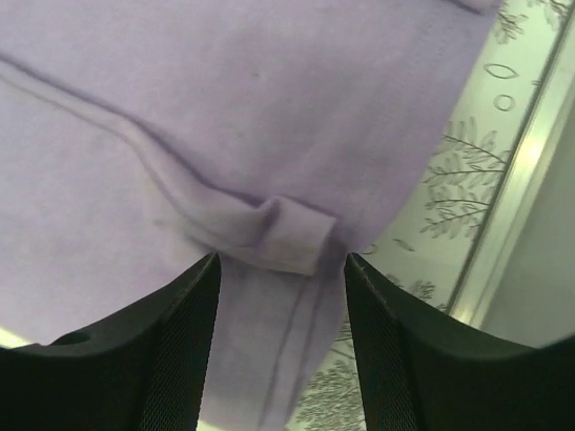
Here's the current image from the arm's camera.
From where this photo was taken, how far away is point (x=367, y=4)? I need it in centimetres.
About 14.4 cm

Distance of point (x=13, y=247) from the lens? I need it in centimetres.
About 17.7 cm

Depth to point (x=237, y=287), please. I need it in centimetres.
About 17.3 cm

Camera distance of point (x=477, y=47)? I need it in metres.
About 0.145 m

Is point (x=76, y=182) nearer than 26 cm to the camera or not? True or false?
True

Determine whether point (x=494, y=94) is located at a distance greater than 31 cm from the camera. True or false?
False

